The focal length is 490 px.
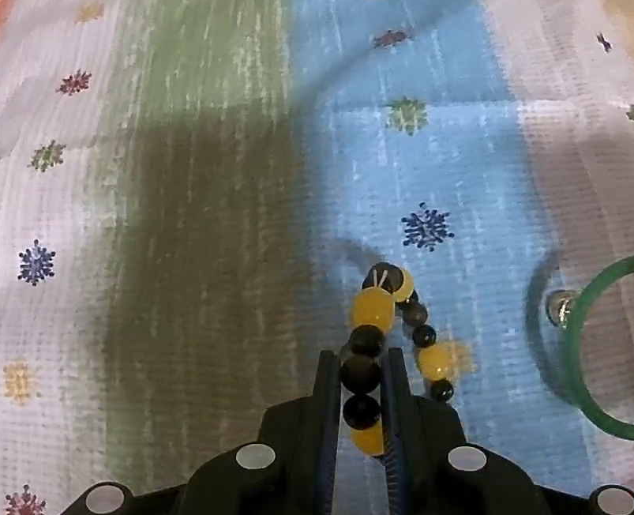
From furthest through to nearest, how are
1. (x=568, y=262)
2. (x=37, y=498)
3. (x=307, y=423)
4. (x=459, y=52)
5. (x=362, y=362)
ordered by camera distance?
(x=459, y=52), (x=568, y=262), (x=37, y=498), (x=362, y=362), (x=307, y=423)

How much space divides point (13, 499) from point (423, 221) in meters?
0.224

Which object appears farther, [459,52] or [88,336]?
[459,52]

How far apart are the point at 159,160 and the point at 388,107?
0.116 meters

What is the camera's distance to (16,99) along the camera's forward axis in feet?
0.814

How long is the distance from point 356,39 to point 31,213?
0.199m

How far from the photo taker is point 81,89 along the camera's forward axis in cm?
24.7

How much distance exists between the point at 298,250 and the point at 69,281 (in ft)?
0.353

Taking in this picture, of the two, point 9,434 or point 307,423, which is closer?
point 307,423

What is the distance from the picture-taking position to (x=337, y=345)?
19.2 cm

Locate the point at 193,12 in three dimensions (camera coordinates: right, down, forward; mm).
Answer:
(-79, -150, 267)

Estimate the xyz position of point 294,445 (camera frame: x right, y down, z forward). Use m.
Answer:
(-0.004, 0.034, 0.083)

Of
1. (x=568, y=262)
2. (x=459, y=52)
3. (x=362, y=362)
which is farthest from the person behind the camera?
(x=459, y=52)

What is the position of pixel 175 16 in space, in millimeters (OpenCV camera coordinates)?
(-90, -147, 266)

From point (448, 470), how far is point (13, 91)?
1.024 feet

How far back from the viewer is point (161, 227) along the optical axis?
0.215m

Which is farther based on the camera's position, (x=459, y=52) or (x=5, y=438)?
(x=459, y=52)

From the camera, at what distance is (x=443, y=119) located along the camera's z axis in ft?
0.749

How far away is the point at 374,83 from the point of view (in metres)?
0.237

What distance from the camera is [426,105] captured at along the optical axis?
231mm

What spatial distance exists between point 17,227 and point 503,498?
0.792 feet

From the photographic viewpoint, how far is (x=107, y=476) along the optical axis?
6.67 inches

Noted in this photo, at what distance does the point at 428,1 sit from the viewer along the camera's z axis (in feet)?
0.869
